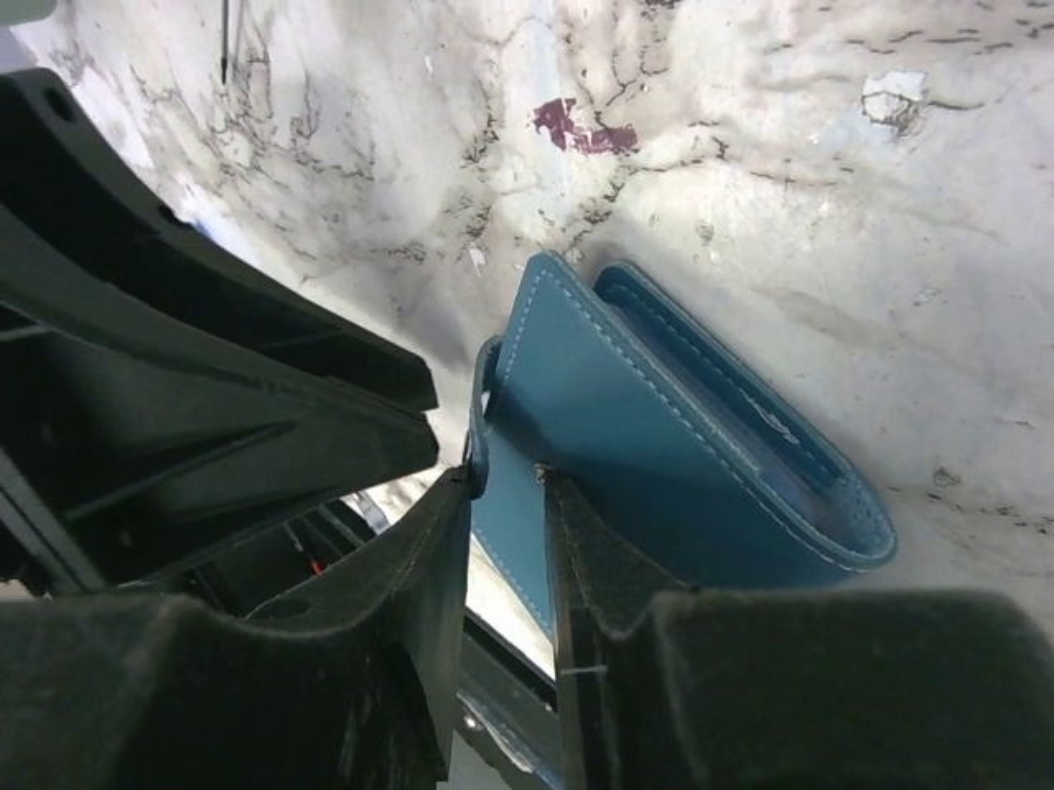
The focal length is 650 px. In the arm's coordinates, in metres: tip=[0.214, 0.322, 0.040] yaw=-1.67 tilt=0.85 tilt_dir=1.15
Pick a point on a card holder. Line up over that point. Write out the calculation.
Card holder: at (605, 387)
Where the gripper would land: (527, 471)
Error right in the picture ≈ 0.021 m
Error up in the picture ≈ 0.033 m
Picture right, in the arm's axes = (cos(yaw), sin(yaw)) = (cos(-1.67), sin(-1.67)) = (-0.099, -0.995)
Picture up, in the arm's axes = (-sin(yaw), cos(yaw)) = (0.995, -0.099)
Move = error right · picture right + error up · picture up = 0.021 · (-0.099, -0.995) + 0.033 · (0.995, -0.099) = (0.031, -0.024) m
New position = tip + move = (0.214, 0.322) + (0.031, -0.024) = (0.245, 0.298) m
Distance to move = √(0.031² + (-0.024)²) = 0.039 m
Lined up before the move (within 0.02 m)? 0.039 ≥ 0.02, so no
